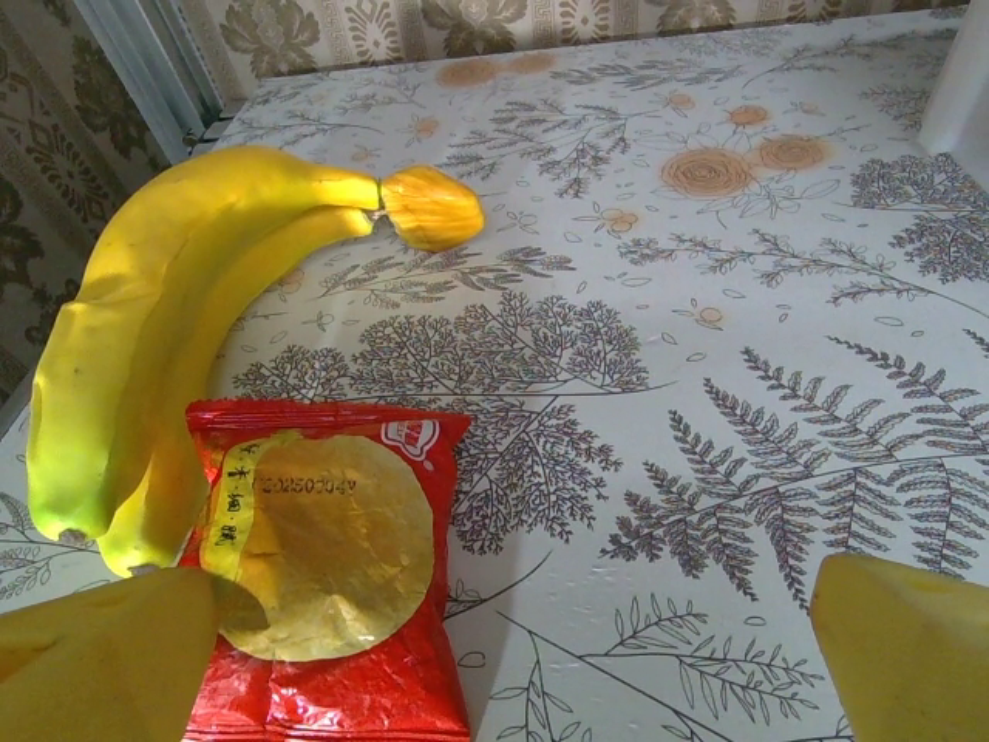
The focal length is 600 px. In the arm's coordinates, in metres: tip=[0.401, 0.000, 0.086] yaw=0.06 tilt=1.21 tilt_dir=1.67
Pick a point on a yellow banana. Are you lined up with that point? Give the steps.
Yellow banana: pixel (180, 231)
Spot straight below the gripper: (545, 711)
Gap right in the picture ≈ -0.106 m
Gap up in the picture ≈ 0.129 m
Picture right, in the arm's axes = (cos(yaw), sin(yaw)) = (cos(0.06), sin(0.06)) = (0.998, 0.060)
Picture up, in the arm's axes = (-sin(yaw), cos(yaw)) = (-0.060, 0.998)
Move = gap right × picture right + gap up × picture up = -0.106 × (0.998, 0.060) + 0.129 × (-0.060, 0.998) = (-0.114, 0.122) m
Goal = tip + move = (0.401, 0.000) + (-0.114, 0.122) = (0.287, 0.122) m
Distance to move = √((-0.114)² + 0.122²) = 0.167 m
Lined up (within 0.02 m)? 0.167 ≥ 0.02, so no
